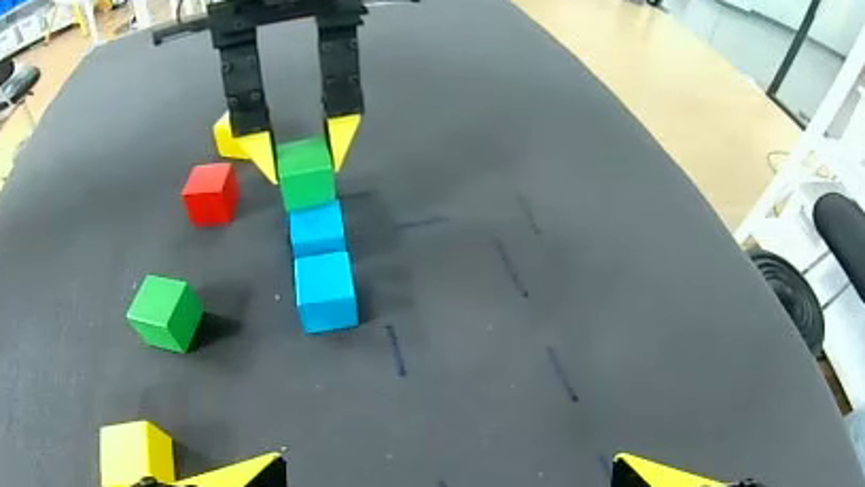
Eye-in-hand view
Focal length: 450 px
In the photo, is the small matt blue cube at (327, 297) further right or further left than the green cube at (166, 308)?
right
Regarding the picture, is the green cube at (166, 308) down or up from the red cube at (213, 191)?
down
Would a finger opening of 0.7 inches be too small for the small matt blue cube at (327, 297)? Answer yes or no.
yes
which way would the red cube at (213, 191) have to go, left or right, to be in the middle of the frame horizontally?
right
In the image, does the red cube at (213, 191) appear up or down from the small matt blue cube at (327, 297)?
up
